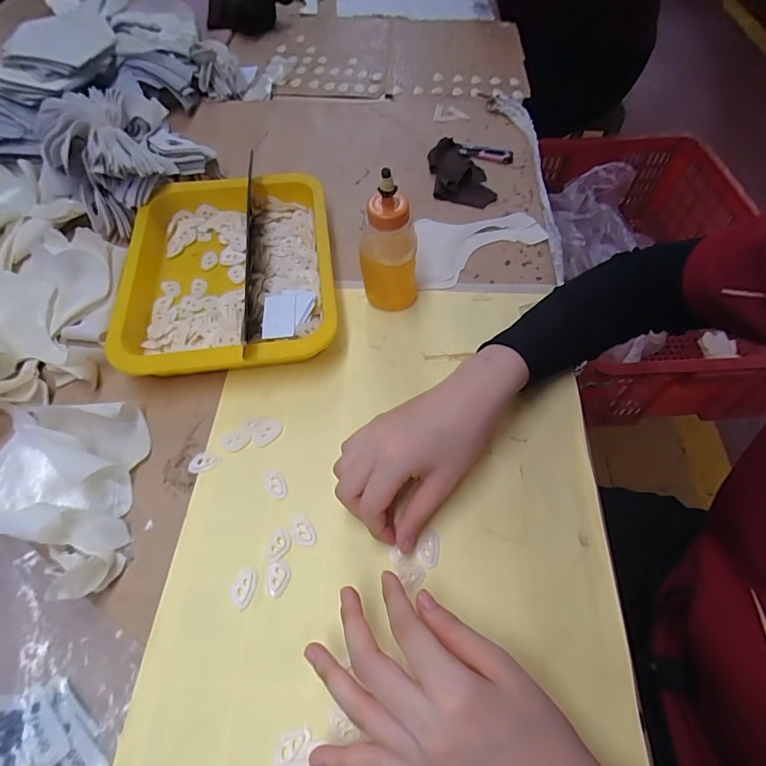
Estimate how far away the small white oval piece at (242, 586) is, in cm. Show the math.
Edge pixels: (251, 568), (237, 607)
Real size ≈ 2.9 cm
Apparent size = √((251 − 237)² + (607 − 568)²) = 41 px
Focal length ≈ 460 px
Distance from the camera = focal length × real size / apparent size = 460 × 2.9 / 41 = 32.5 cm
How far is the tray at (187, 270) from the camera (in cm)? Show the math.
Edge pixels: (110, 318), (339, 317)
Real size ≈ 23.0 cm
Apparent size = √((339 − 110)² + (318 − 317)²) = 229 px
Distance from the camera = focal length × real size / apparent size = 460 × 23.0 / 229 = 46.2 cm
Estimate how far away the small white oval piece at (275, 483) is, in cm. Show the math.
Edge pixels: (276, 470), (276, 499)
Real size ≈ 2.3 cm
Apparent size = 499 − 470 = 29 px
Distance from the camera = focal length × real size / apparent size = 460 × 2.3 / 29 = 36.5 cm
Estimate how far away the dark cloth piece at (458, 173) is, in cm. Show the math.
Edge pixels: (430, 150), (484, 208)
Real size ≈ 9.9 cm
Apparent size = √((484 − 430)² + (208 − 150)²) = 79 px
Distance from the camera = focal length × real size / apparent size = 460 × 9.9 / 79 = 57.6 cm
